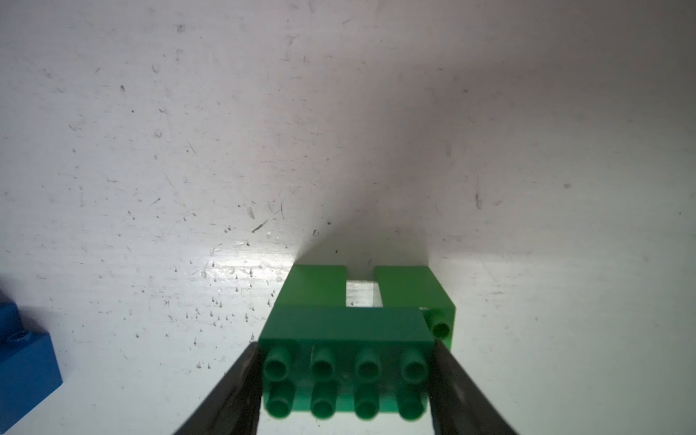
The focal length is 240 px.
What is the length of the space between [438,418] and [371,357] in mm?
30

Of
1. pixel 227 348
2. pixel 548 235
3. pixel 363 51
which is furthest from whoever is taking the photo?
pixel 227 348

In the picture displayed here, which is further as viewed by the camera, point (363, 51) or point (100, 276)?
point (100, 276)

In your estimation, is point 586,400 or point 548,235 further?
point 586,400

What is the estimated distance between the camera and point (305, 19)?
0.112 metres

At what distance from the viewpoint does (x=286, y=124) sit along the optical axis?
0.403ft

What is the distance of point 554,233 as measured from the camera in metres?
0.136

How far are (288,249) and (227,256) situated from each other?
0.117 feet

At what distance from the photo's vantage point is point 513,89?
4.69 inches

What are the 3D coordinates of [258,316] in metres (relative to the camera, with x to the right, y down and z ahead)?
(-0.054, 0.059, 0.151)

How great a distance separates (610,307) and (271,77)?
228 millimetres

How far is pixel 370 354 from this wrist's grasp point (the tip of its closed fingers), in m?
0.014

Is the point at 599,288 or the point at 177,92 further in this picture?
the point at 599,288

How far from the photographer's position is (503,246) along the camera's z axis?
0.139 metres

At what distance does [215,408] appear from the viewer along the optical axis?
64 millimetres

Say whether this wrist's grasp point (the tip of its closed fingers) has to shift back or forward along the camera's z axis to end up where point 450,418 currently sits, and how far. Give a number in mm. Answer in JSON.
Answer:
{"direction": "back", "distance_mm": 20}

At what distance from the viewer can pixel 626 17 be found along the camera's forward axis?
111 mm

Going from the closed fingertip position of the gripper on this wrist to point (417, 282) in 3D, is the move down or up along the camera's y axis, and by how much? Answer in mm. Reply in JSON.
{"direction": "up", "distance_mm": 18}

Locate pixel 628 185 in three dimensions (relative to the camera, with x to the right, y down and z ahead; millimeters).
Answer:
(150, -14, 129)

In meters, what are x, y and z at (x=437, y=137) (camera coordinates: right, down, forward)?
(0.047, -0.037, 0.125)

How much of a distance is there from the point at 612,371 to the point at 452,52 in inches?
8.32

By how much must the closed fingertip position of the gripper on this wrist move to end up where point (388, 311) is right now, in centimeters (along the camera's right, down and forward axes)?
(1.7, -1.3, 0.6)

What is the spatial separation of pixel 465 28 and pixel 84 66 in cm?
18.1

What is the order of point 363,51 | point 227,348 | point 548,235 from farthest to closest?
point 227,348, point 548,235, point 363,51

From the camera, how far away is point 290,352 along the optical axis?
89 millimetres

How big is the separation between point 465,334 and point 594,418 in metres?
0.116

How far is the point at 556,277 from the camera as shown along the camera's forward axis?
0.143 m
